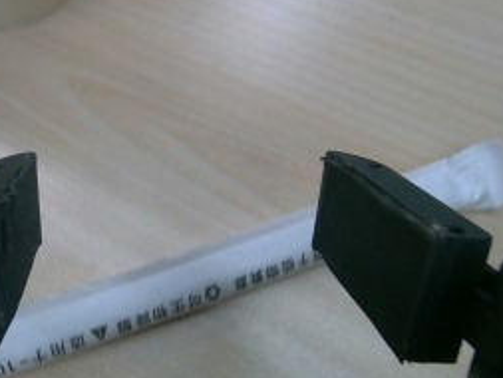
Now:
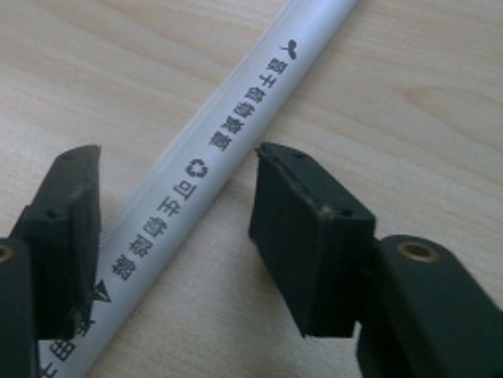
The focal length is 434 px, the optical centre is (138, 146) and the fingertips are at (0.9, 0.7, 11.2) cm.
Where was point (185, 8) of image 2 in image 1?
[239, 145]
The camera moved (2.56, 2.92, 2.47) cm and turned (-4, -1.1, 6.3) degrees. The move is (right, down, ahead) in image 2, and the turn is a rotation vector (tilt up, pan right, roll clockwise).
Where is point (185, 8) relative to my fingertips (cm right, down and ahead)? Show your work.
Same point in image 1: (239, 145)
Lens distortion: small
Corrected for the turn = (239, 145) rotated by (4, 1.1, -6.3) degrees = (246, 103)
Shift in y = 103 − 8 = 95 px
Pixels from centre = 103 − 146 = -43 px
Depth = (focal length × move down − pixels from centre × move ahead) / shift = (434 × 2.92 − (-43) × 2.47) / 95 = (1267.28 − (-106.21)) / 95 = 1373.49 / 95 = 14.5 cm
Right of the camera = (x − centre x) × depth / focal length = (185 − 138) × 14.5 / 434 = 1.6 cm
Down from the camera = (y − centre y) × depth / focal length = (8 − 146) × 14.5 / 434 = -4.6 cm
Offset = (right, down, depth) − fingertips = (1.6, -4.6, 14.5) − (0.9, 0.7, 11.2) = (0.7, -5.3, 3.3) cm
Between the fingers? no
